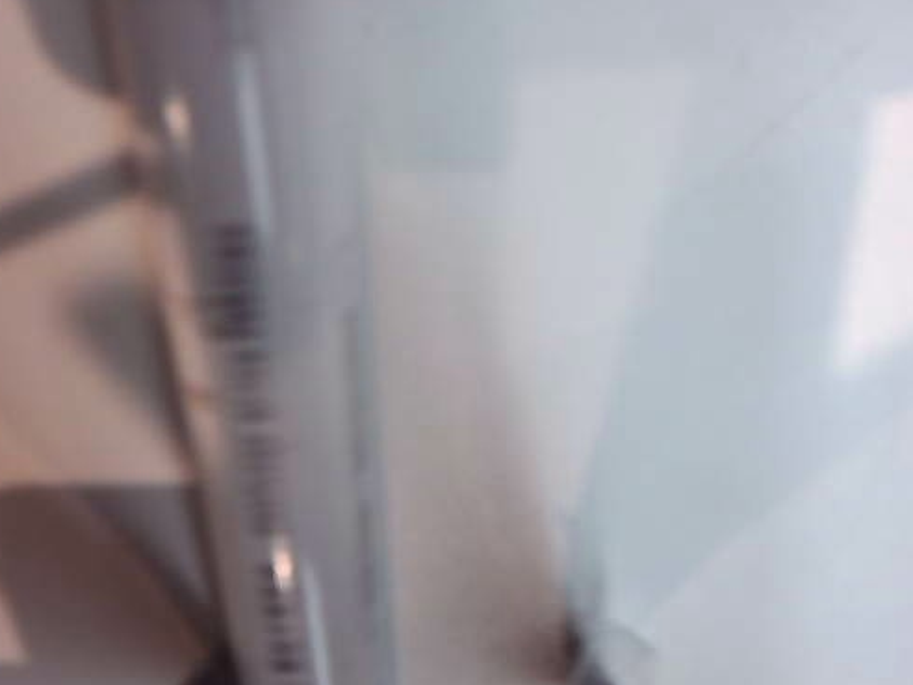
Which side would I find the black marker at (245, 342) on relative to my fingers, left or right? Reply in plain English. Answer: For the black marker at (245, 342), it's left.
How far back from the lens is the black marker at (245, 342)? Reply in plain English. Answer: I'd estimate 0.074 meters.
In the hand cam, gripper up or down to aim squarely at the black marker at (245, 342)? Reply in plain English. Answer: That's a move up.
